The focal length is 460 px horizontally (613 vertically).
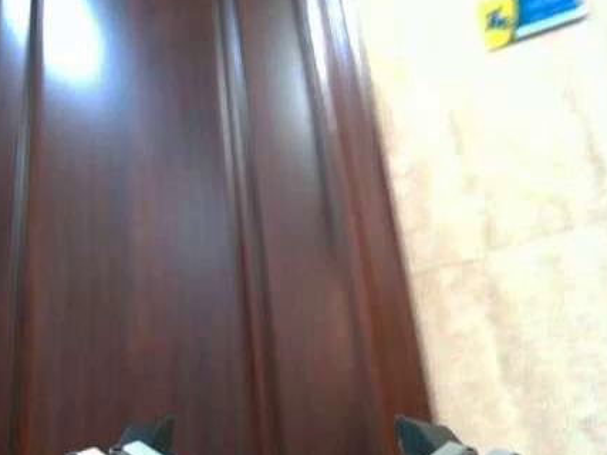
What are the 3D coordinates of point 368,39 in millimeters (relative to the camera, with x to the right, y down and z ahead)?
(92, -201, 692)

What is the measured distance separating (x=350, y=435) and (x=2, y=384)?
0.568 meters

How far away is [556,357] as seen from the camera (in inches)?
20.37

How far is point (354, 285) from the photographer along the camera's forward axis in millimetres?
581

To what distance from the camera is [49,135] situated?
84.9cm

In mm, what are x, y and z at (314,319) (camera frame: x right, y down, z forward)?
(16, 98, 661)

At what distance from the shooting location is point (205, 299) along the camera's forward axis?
70.4 centimetres

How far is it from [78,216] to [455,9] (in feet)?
2.124

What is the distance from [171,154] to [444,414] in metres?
0.539

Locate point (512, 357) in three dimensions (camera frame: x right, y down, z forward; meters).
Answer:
(0.229, 0.108, 0.524)

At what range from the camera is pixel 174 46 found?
2.859ft

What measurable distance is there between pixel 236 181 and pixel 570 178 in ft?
1.507

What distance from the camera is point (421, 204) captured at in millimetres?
600

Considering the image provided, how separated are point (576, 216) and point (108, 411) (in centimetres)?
65.6

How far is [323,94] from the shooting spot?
665mm

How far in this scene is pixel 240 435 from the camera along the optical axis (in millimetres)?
630

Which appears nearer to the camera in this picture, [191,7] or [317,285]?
[317,285]

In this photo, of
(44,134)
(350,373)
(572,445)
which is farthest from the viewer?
(44,134)

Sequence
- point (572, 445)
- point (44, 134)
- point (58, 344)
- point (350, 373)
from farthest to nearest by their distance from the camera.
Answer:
point (44, 134) → point (58, 344) → point (350, 373) → point (572, 445)

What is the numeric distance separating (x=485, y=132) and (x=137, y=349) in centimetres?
54.5

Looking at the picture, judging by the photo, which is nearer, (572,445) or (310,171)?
(572,445)

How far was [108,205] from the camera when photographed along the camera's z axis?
0.786 metres

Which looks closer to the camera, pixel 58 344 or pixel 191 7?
pixel 58 344
